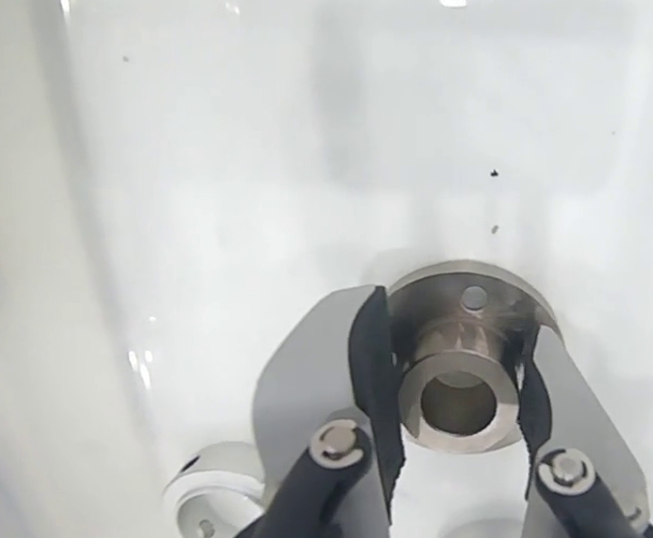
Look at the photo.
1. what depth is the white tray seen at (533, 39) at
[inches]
4.2 in
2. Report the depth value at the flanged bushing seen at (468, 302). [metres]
0.122 m
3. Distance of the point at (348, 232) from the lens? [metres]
0.135 m
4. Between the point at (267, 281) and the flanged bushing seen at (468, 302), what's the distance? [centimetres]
5.6 cm
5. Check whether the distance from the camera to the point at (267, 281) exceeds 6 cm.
yep
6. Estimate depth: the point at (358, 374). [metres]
0.103 m
